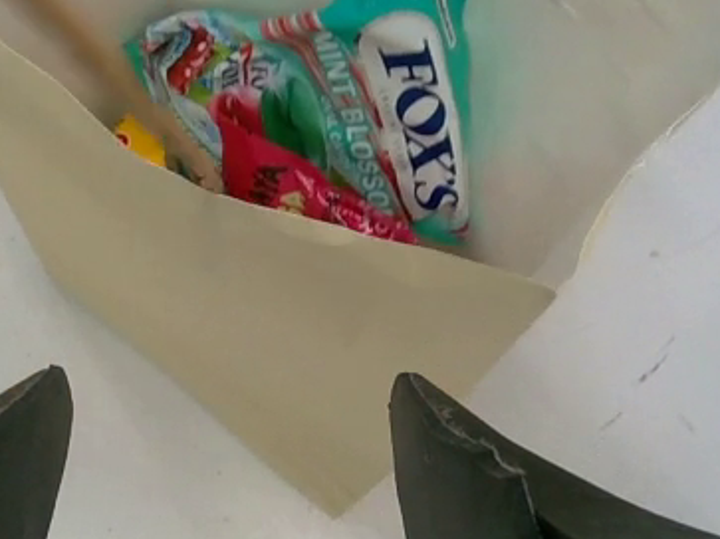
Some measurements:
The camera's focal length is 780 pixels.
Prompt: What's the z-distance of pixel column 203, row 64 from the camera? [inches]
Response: Around 12.8 in

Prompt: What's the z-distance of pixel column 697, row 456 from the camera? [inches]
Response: Around 16.7 in

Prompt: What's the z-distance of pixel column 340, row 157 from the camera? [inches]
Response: Around 13.2 in

